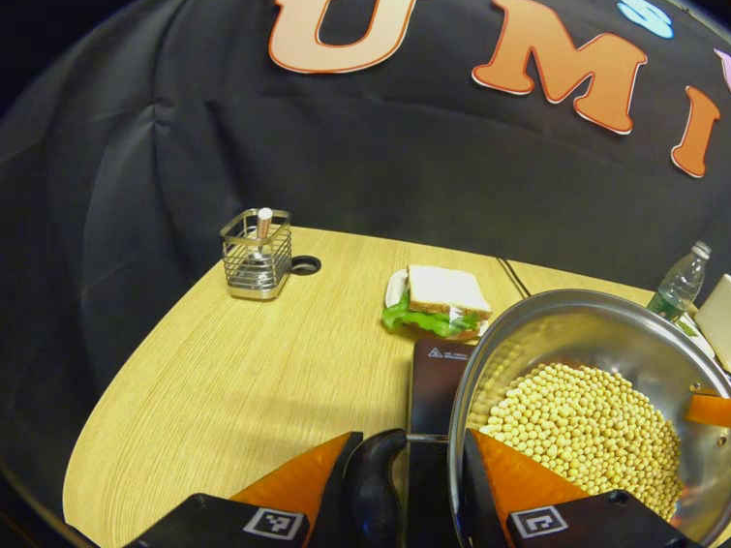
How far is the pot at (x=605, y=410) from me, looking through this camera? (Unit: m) 0.164
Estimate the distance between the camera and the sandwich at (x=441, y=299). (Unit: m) 0.372
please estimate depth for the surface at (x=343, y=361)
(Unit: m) 0.318
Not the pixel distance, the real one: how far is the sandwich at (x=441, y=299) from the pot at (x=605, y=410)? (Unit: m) 0.242
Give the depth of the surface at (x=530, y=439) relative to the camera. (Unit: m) 0.152
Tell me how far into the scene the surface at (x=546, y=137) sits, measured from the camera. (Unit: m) 0.463
